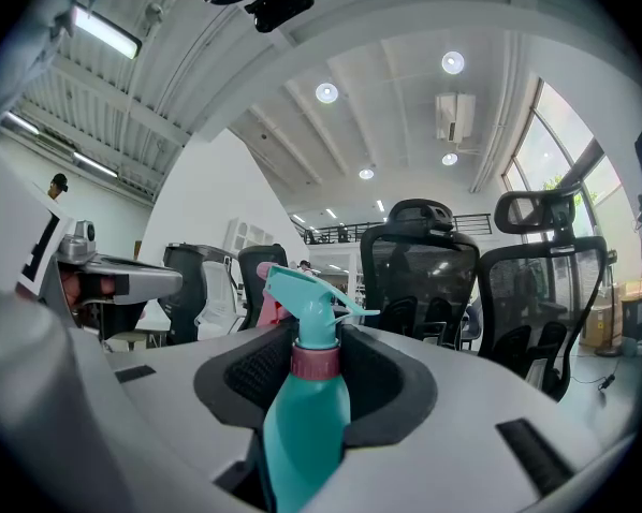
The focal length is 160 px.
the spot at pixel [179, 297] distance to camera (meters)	1.13
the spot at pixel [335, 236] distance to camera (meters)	7.02
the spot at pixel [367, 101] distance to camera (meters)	3.29
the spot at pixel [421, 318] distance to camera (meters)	0.54
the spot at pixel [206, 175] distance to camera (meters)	2.01
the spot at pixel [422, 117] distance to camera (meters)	3.17
